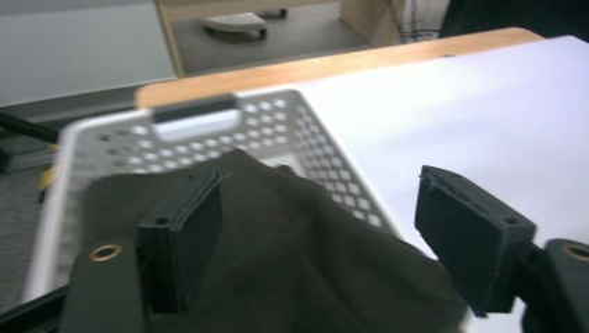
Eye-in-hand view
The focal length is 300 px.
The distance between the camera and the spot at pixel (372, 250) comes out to 17.2 cm.
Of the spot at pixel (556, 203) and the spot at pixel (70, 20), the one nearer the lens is the spot at pixel (556, 203).
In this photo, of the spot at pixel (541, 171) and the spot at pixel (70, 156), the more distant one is the spot at pixel (541, 171).
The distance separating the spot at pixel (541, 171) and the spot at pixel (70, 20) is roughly 153.1 cm.
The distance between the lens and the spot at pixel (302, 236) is 20.9 cm.
